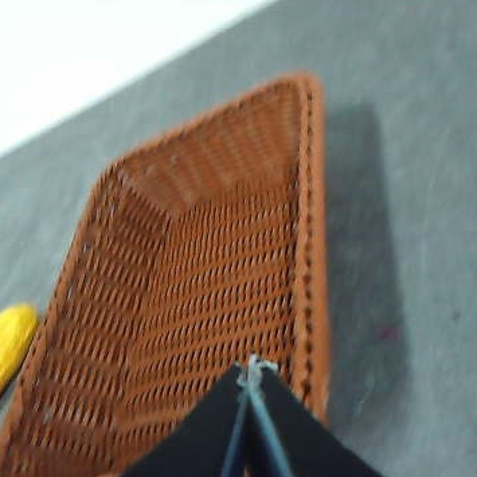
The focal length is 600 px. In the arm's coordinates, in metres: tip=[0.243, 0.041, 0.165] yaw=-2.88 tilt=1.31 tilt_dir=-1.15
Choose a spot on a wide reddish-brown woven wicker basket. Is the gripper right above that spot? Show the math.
Wide reddish-brown woven wicker basket: at (192, 273)
Spot straight below the gripper: below the image
Offset right in the image ≈ -0.120 m
Offset up in the image ≈ 0.236 m
Image right, in the arm's axes = (cos(yaw), sin(yaw)) = (cos(-2.88), sin(-2.88)) = (-0.966, -0.259)
Image up, in the arm's axes = (-sin(yaw), cos(yaw)) = (0.259, -0.966)
Move = offset right × image right + offset up × image up = -0.120 × (-0.966, -0.259) + 0.236 × (0.259, -0.966) = (0.177, -0.197) m
Goal = tip + move = (0.243, 0.041) + (0.177, -0.197) = (0.420, -0.156) m
Length of the move = √(0.177² + (-0.197)²) = 0.265 m
Lined up (within 0.02 m)? 0.265 ≥ 0.02, so no
